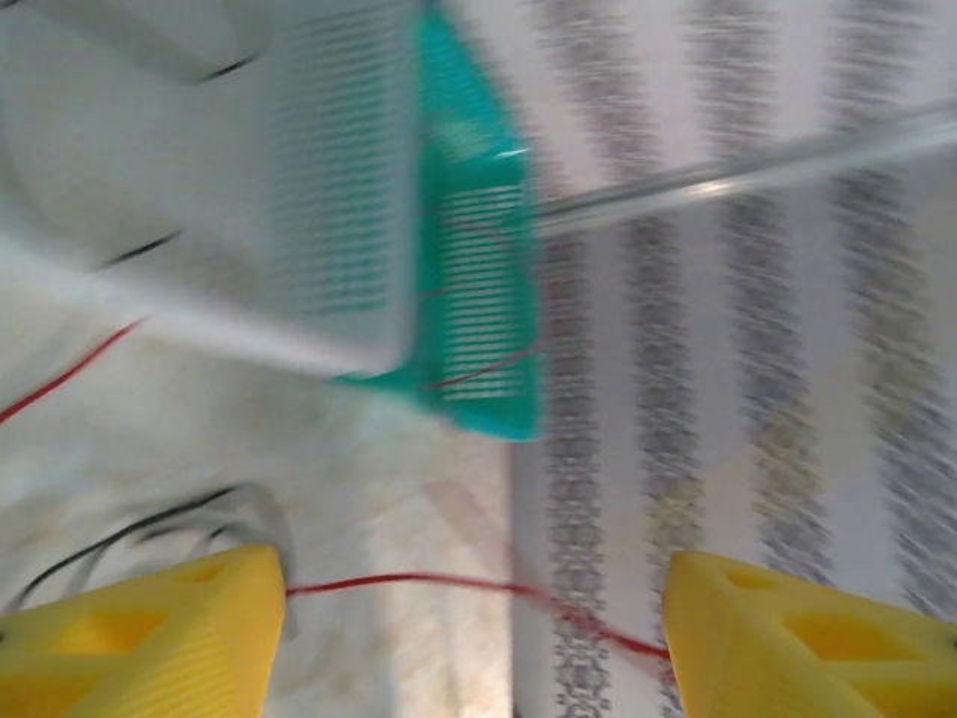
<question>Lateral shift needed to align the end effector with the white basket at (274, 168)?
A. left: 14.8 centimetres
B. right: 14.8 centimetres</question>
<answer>A</answer>
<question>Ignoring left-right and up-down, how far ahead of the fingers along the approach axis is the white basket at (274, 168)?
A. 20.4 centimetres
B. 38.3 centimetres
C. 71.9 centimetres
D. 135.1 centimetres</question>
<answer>B</answer>
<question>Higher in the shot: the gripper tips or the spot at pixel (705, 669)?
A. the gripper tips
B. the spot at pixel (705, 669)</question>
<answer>A</answer>
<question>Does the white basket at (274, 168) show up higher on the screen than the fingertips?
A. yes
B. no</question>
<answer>A</answer>
